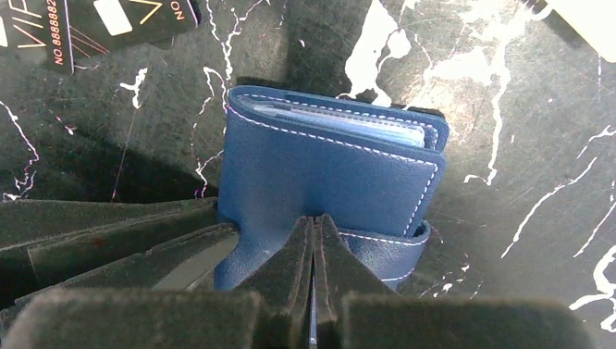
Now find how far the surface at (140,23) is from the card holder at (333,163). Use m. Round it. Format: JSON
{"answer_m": 0.08}
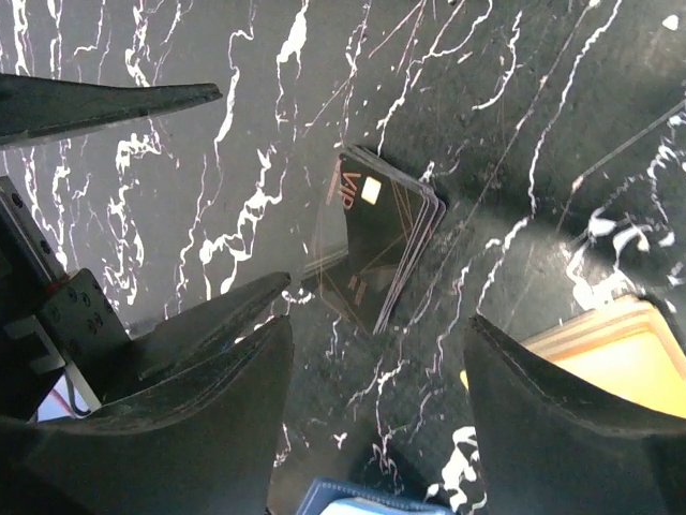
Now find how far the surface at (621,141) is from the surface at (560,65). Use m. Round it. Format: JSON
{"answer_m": 0.04}
